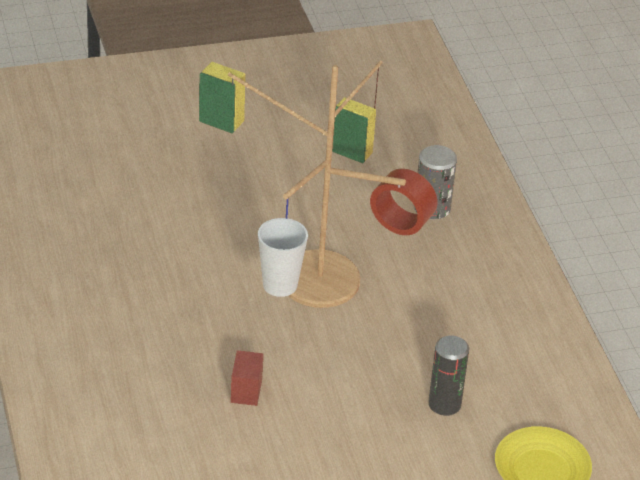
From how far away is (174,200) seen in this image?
3.63m

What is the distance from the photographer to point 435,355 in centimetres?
320.7

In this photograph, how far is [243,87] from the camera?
3364mm

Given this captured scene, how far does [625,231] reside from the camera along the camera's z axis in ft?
15.15

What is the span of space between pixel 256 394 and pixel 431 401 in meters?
0.28

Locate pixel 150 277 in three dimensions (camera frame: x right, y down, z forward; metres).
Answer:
(-0.286, 0.063, 3.479)

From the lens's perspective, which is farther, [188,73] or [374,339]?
[188,73]

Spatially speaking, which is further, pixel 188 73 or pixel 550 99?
pixel 550 99

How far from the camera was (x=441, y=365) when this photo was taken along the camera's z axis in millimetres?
3202

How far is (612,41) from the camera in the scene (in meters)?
5.16

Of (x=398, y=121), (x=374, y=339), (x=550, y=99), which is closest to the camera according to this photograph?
(x=374, y=339)

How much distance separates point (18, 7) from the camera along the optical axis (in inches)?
202.17

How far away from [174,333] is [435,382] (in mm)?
450

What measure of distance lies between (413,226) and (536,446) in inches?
15.85

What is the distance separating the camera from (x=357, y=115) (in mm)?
3415

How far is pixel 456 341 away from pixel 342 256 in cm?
38.2

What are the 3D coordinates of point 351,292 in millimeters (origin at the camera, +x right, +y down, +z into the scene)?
(53, 88, 3458)
